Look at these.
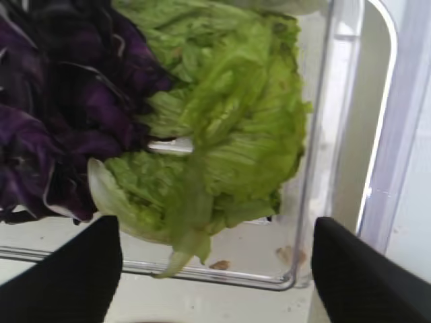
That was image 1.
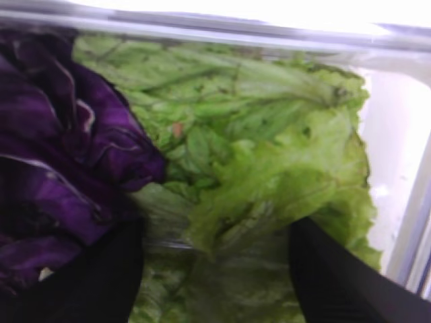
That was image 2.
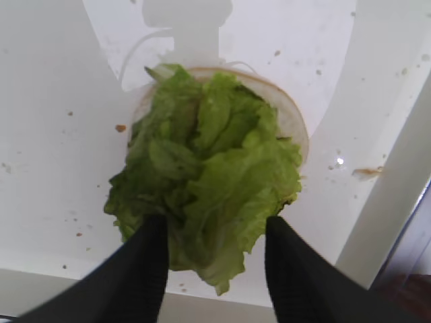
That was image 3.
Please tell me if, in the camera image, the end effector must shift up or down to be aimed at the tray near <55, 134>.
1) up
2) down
1) up
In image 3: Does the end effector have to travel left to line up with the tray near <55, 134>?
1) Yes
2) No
1) Yes
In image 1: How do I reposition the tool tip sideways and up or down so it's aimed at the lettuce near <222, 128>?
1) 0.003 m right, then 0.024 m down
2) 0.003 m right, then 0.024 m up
2) 0.003 m right, then 0.024 m up
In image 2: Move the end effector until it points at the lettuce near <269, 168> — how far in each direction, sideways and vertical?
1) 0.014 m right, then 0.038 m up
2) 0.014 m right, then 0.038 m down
1) 0.014 m right, then 0.038 m up
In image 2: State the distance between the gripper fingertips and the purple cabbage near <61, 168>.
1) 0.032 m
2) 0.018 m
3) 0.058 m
3) 0.058 m
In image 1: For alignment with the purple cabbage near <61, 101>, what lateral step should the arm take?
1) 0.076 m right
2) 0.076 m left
2) 0.076 m left
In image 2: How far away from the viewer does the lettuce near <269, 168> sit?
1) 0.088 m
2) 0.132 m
1) 0.088 m
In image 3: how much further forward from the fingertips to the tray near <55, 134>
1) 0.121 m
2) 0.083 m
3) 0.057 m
3) 0.057 m
